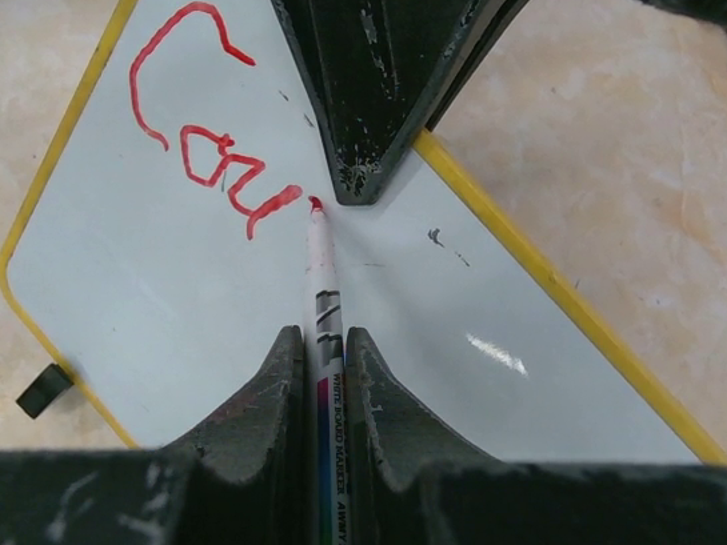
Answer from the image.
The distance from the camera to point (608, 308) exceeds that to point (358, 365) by 0.25 meters.
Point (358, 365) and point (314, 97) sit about 0.09 meters from each other.
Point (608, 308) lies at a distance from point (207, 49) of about 0.29 meters.
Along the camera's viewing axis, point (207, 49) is 0.18 meters out.
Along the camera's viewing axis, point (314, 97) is 0.16 meters out.
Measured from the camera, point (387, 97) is 0.15 meters away.
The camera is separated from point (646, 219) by 0.38 meters.
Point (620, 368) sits 0.16 meters from the camera.
